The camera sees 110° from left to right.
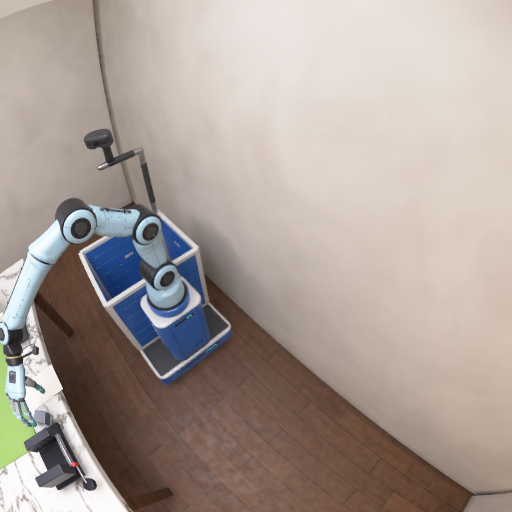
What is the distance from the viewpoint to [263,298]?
1.531 m

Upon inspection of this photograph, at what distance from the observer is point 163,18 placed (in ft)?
2.790

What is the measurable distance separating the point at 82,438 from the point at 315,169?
4.005 ft

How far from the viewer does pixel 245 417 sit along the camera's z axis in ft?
4.456

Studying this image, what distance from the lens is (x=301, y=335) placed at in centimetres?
142.0

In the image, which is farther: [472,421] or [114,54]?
[114,54]

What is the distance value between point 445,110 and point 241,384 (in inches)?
64.15

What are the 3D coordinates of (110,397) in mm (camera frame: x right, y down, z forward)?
(-933, 907, 1362)

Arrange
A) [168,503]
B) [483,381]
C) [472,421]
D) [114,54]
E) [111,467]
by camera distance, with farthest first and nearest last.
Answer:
[114,54], [111,467], [168,503], [472,421], [483,381]

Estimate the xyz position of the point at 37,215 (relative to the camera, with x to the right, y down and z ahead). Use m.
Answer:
(-2.132, -0.395, 1.964)

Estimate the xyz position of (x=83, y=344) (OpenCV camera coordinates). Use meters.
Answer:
(-1.263, 0.648, 1.592)

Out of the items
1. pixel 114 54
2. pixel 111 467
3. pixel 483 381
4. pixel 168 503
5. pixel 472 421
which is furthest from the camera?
pixel 114 54

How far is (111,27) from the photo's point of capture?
121.2 cm

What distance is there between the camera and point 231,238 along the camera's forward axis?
1446mm

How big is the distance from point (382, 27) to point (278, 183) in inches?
25.34

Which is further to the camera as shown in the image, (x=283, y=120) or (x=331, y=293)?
(x=331, y=293)

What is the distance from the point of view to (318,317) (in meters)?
1.205

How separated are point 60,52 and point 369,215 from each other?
2.546 metres

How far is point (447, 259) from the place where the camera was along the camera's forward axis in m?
0.591

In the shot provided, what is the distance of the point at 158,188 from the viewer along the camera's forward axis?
6.342 feet

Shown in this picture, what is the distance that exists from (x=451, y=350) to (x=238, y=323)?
1.366 m

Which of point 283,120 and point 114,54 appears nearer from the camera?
point 283,120

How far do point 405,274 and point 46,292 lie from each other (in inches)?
103.38
